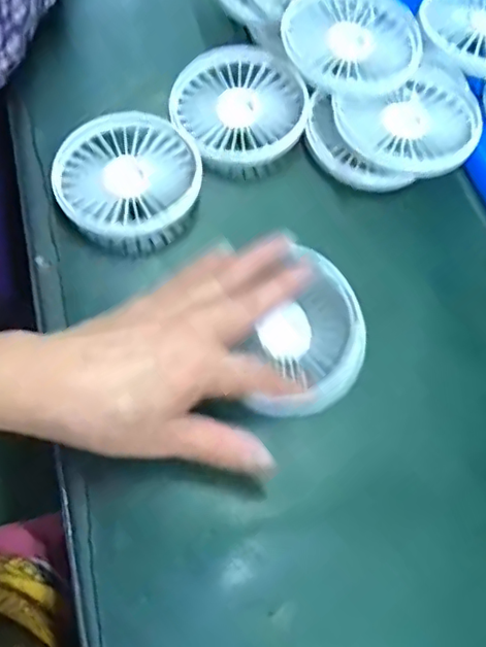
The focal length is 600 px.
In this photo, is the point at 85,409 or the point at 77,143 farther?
the point at 77,143

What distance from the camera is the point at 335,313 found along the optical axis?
34.1 cm

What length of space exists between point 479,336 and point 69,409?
25.1 cm

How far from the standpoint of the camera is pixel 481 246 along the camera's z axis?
380 mm

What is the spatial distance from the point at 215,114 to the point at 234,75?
42mm

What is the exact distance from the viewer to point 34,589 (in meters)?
0.427

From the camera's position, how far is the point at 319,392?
32.9cm

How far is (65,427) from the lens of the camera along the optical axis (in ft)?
0.878

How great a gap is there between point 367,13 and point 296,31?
49 mm

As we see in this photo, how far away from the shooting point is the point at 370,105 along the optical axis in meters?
0.388

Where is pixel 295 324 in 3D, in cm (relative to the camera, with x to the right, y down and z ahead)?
(3.0, 0.1, 34.1)

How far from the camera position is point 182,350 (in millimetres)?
276

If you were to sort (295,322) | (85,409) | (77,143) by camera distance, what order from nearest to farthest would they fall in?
1. (85,409)
2. (295,322)
3. (77,143)

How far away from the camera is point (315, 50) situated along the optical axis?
39.6 cm

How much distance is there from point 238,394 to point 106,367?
0.065m

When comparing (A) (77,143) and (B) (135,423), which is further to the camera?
(A) (77,143)

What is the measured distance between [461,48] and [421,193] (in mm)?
106

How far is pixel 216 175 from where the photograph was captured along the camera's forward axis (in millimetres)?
398

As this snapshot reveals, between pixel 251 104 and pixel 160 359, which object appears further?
pixel 251 104

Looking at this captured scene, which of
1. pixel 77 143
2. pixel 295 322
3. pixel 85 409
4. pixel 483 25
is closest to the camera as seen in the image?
pixel 85 409

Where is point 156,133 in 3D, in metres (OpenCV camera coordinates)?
(-0.056, -0.121, 0.385)

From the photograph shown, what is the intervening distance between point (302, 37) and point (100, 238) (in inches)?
7.36

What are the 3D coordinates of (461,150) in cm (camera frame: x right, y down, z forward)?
(12.9, -10.2, 36.6)
